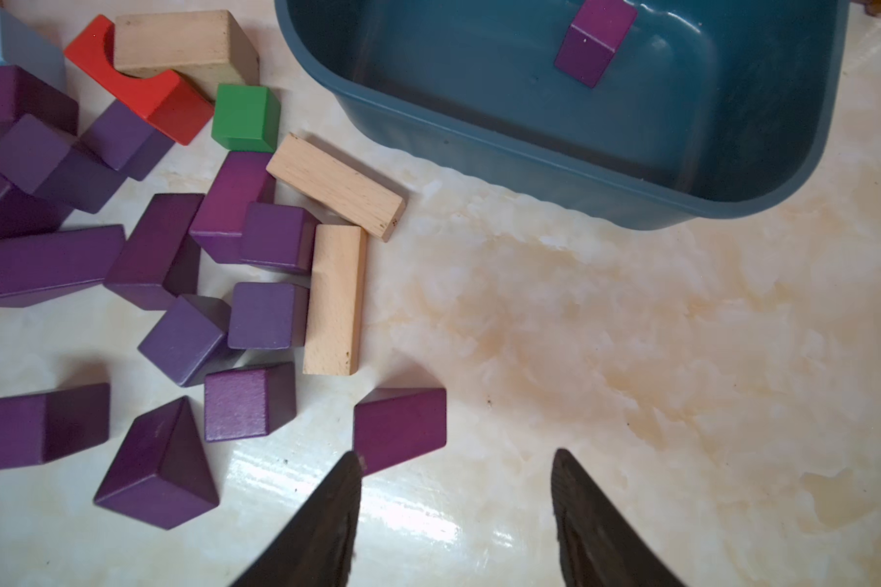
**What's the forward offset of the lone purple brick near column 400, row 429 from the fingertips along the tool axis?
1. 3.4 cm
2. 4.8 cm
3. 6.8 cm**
2

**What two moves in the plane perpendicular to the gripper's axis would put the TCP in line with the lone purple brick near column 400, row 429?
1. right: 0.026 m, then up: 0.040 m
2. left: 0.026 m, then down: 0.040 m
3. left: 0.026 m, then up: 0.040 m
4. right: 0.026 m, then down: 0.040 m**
2

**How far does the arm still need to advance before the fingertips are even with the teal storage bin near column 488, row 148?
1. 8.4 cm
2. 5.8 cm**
1

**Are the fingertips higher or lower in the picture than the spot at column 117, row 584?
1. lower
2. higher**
2

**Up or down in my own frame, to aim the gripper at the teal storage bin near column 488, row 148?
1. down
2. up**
2

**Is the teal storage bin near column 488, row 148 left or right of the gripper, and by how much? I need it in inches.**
right: 0.5 in

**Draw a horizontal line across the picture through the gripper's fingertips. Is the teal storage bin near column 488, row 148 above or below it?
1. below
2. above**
2

